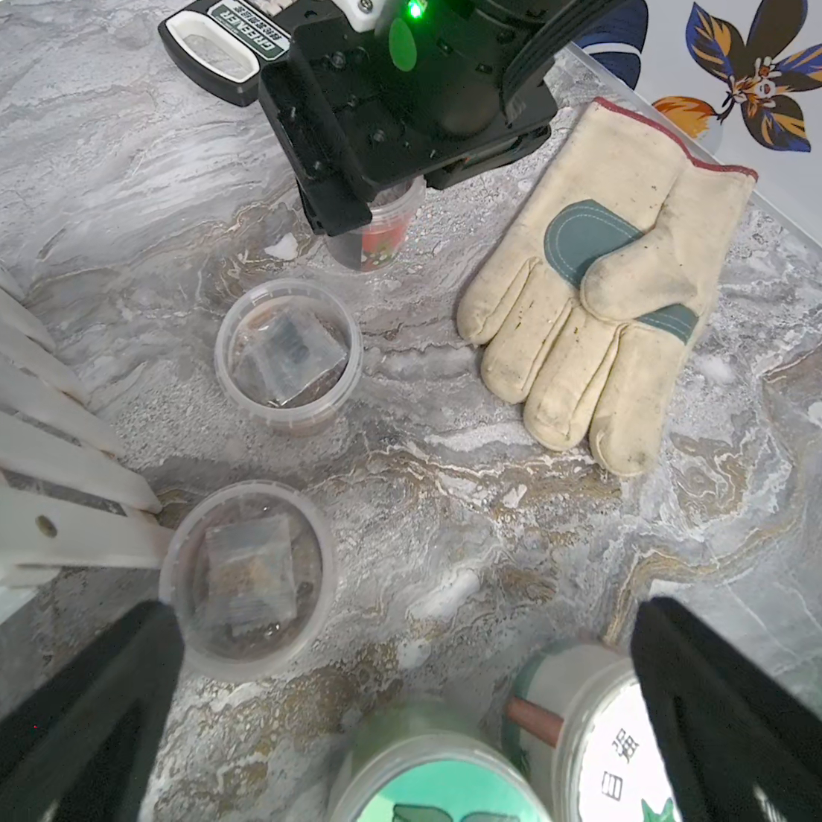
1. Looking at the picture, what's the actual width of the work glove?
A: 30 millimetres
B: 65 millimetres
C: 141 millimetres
C
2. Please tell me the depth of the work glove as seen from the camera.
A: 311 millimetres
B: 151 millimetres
A
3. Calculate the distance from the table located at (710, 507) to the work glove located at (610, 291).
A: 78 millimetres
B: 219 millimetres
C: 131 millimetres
C
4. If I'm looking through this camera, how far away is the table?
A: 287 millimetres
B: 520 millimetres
A
